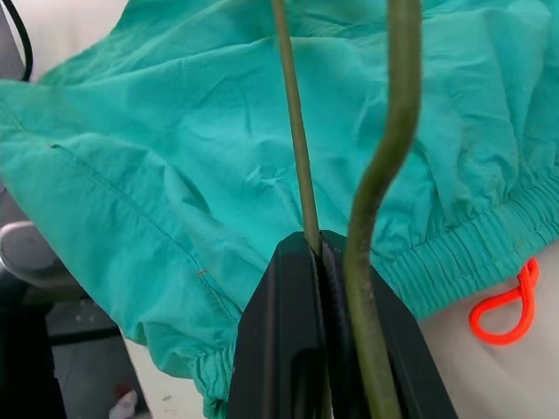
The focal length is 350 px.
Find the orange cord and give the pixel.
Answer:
(506,306)

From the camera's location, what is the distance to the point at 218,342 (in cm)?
11.9

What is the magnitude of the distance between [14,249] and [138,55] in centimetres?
25.9

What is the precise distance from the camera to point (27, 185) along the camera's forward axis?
0.520 ft

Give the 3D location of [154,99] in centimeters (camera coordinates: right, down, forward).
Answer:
(-6.5, -5.7, 18.1)

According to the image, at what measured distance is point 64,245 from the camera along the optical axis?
0.150 metres

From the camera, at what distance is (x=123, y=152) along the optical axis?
6.52 inches

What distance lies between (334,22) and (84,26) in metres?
0.208

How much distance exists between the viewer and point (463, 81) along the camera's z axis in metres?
0.131

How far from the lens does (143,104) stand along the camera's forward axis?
0.182m

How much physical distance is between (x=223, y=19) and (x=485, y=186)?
6.19 inches

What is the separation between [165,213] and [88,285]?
0.141 ft

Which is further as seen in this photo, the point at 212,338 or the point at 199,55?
the point at 199,55

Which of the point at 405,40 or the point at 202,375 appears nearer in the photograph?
the point at 405,40

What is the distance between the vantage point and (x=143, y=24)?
22.2cm

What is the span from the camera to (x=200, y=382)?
11.3cm

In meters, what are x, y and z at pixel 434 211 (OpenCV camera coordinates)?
(0.053, 0.001, 0.120)
